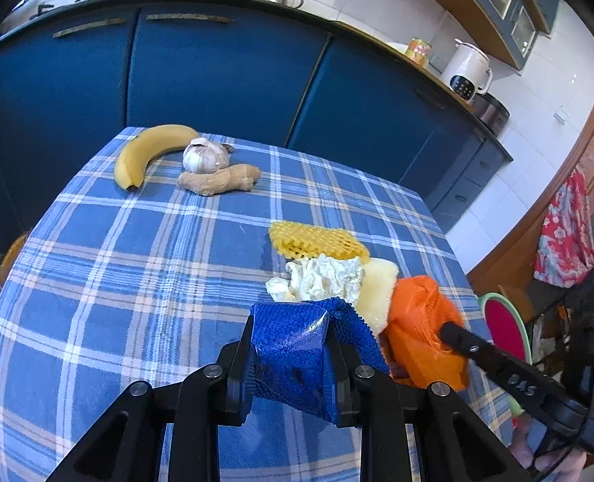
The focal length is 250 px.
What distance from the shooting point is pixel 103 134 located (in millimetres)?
366

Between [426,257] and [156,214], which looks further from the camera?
[426,257]

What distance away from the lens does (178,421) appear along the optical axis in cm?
4.7

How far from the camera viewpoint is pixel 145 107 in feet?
1.238

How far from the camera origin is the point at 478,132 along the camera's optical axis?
0.750m

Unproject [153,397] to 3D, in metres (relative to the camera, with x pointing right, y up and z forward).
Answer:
(-0.047, -0.050, 0.059)

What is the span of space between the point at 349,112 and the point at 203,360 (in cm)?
61.3

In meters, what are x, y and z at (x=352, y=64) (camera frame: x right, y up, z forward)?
(0.126, 0.405, 0.456)

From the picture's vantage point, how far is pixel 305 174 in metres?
0.338

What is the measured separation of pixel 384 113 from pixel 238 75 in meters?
0.394

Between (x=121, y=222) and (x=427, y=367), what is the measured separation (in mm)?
287

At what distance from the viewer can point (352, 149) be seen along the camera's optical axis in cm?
66.2

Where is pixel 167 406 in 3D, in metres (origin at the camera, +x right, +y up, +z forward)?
(-0.041, -0.052, 0.059)

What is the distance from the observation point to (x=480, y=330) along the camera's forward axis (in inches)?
9.96

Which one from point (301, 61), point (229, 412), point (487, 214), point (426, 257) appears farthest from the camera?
point (487, 214)

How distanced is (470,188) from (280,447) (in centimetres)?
140.5

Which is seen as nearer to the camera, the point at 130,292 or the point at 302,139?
the point at 130,292

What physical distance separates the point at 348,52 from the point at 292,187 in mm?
394

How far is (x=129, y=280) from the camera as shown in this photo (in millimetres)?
157

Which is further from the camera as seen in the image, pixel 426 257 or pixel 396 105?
pixel 396 105

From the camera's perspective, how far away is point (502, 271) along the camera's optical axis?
1061 millimetres

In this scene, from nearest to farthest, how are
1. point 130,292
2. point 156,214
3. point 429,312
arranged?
point 130,292 < point 429,312 < point 156,214

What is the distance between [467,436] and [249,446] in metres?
0.124
